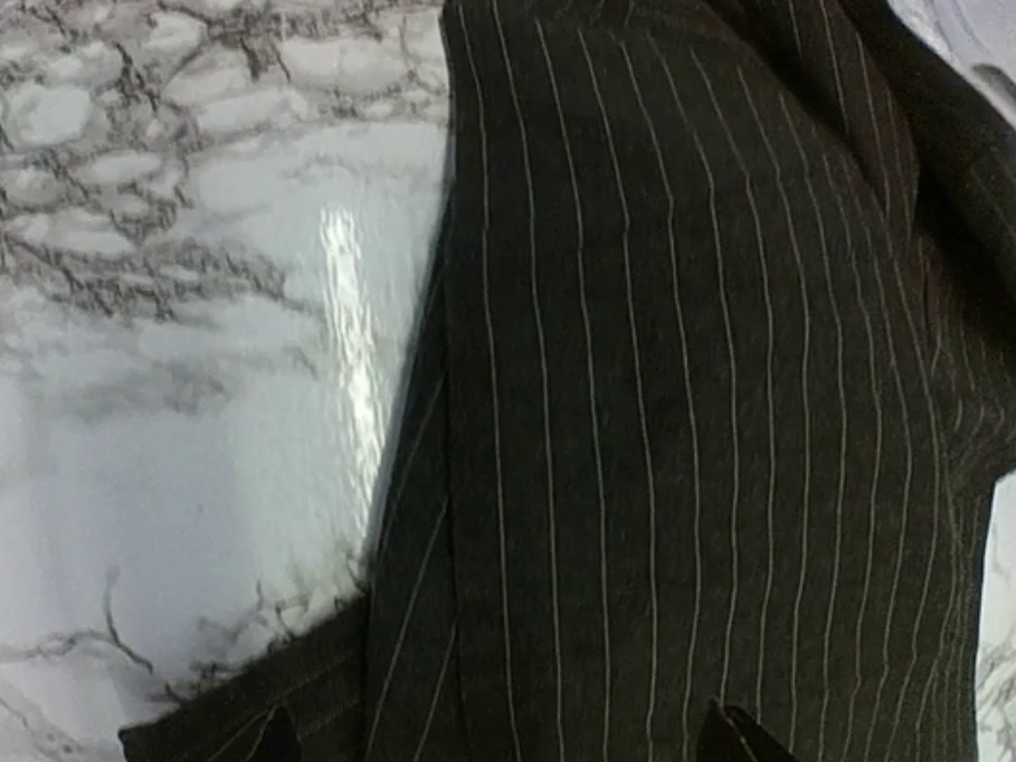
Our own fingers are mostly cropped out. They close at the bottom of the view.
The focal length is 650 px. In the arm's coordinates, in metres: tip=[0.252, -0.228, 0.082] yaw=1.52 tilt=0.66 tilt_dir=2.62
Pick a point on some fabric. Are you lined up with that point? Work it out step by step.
Fabric: pixel (739, 358)
Spot straight below the gripper: (426, 673)
Error right in the image ~ 0.074 m
Error up in the image ~ 0.073 m
Image right, in the arm's axes = (cos(yaw), sin(yaw)) = (cos(1.52), sin(1.52)) = (0.051, 0.999)
Image up, in the arm's axes = (-sin(yaw), cos(yaw)) = (-0.999, 0.051)
Move = error right * image right + error up * image up = 0.074 * (0.051, 0.999) + 0.073 * (-0.999, 0.051) = (-0.069, 0.078) m
New position = tip + move = (0.252, -0.228) + (-0.069, 0.078) = (0.183, -0.150) m
Length of the move = sqrt((-0.069)**2 + 0.078**2) = 0.104 m
Lined up (within 0.02 m)? 0.104 >= 0.02, so no
